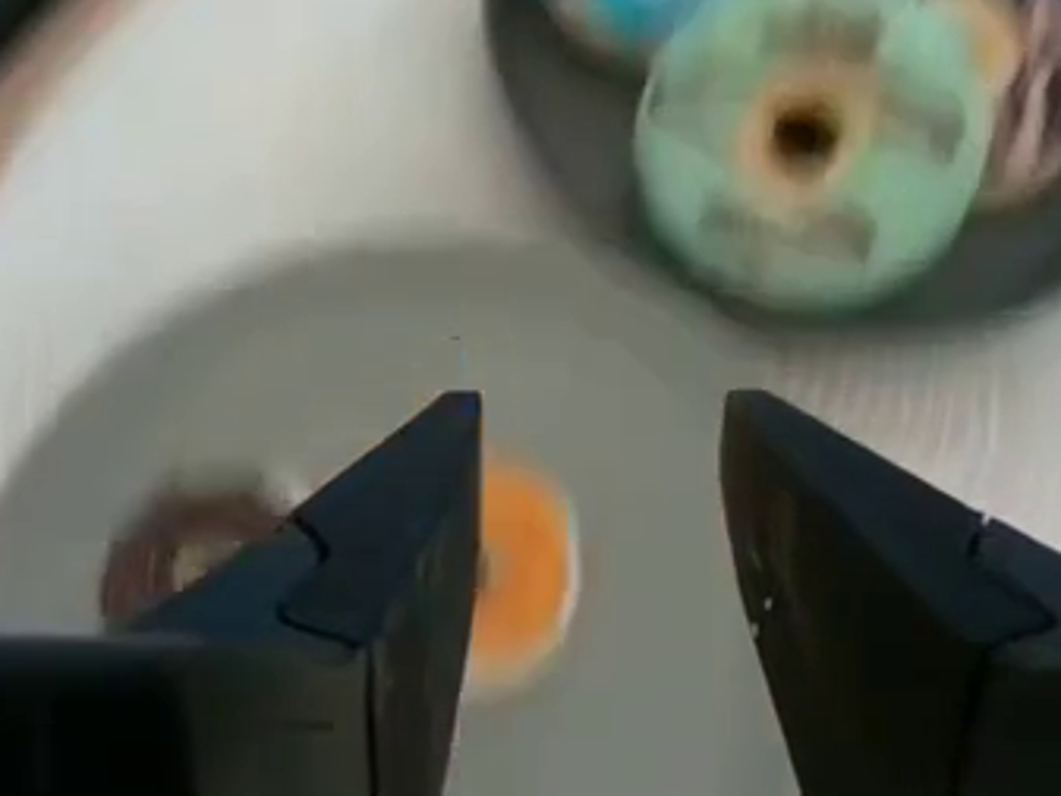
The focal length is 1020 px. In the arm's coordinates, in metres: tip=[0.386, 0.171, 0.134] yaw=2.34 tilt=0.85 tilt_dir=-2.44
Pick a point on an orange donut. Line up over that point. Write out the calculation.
Orange donut: at (517, 567)
Spot straight below the gripper: (527, 629)
Offset right in the picture: about -0.002 m
Offset up in the picture: about 0.012 m
Picture right, in the arm's axes = (cos(yaw), sin(yaw)) = (cos(2.34), sin(2.34)) = (-0.696, 0.718)
Picture up, in the arm's axes = (-sin(yaw), cos(yaw)) = (-0.718, -0.696)
Move = offset right * picture right + offset up * picture up = -0.002 * (-0.696, 0.718) + 0.012 * (-0.718, -0.696) = (-0.007, -0.010) m
New position = tip + move = (0.386, 0.171) + (-0.007, -0.010) = (0.379, 0.161) m
Length of the move = sqrt((-0.007)^2 + (-0.010)^2) = 0.012 m
Already lined up (within 0.02 m)? 0.012 < 0.02, so yes
